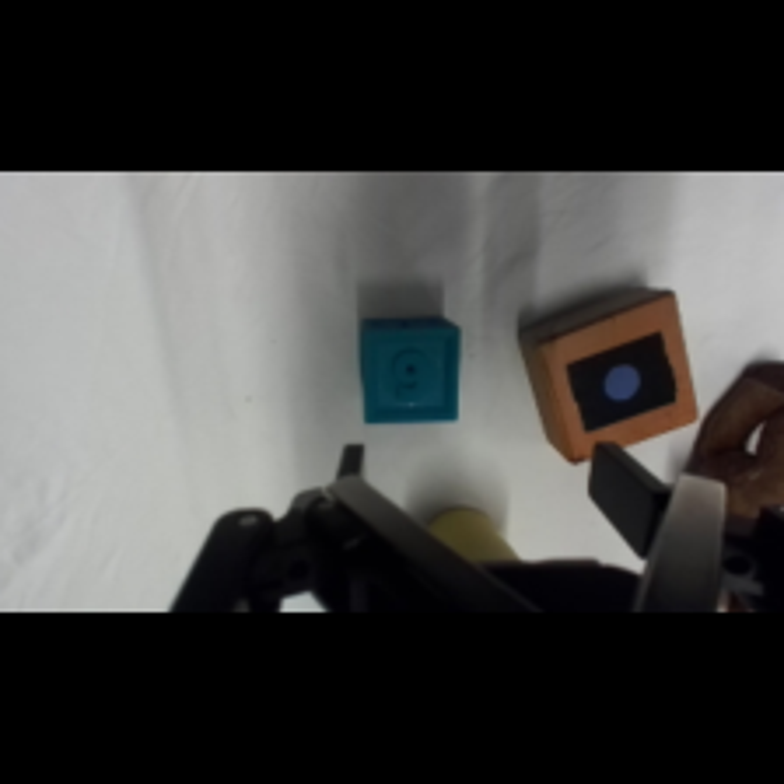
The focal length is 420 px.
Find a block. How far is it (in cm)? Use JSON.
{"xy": [411, 365], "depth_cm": 24.4}
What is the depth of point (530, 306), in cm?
28.4
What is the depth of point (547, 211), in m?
0.269
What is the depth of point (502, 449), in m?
0.312
